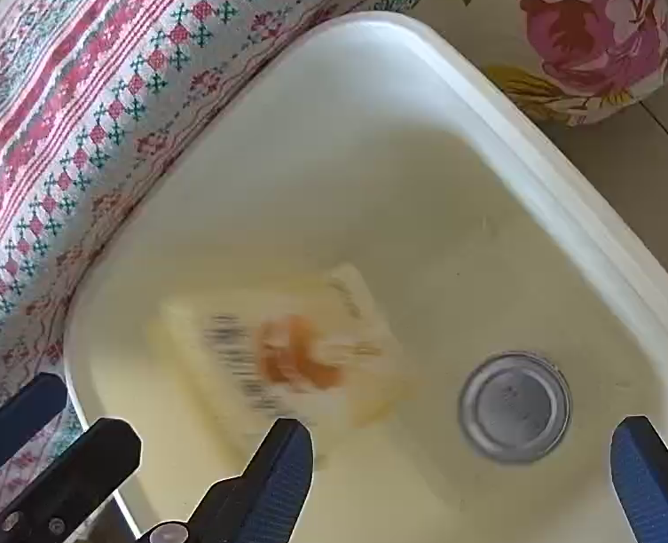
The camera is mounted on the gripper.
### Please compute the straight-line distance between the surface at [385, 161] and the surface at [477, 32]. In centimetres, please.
8.2 centimeters

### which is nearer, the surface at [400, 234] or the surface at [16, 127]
the surface at [16, 127]

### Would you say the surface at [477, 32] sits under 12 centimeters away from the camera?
no

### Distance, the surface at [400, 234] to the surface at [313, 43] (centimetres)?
16.4 centimeters

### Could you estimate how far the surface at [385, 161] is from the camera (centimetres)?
27.5 centimeters

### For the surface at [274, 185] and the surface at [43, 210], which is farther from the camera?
the surface at [274, 185]

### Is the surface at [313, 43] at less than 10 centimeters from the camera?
no

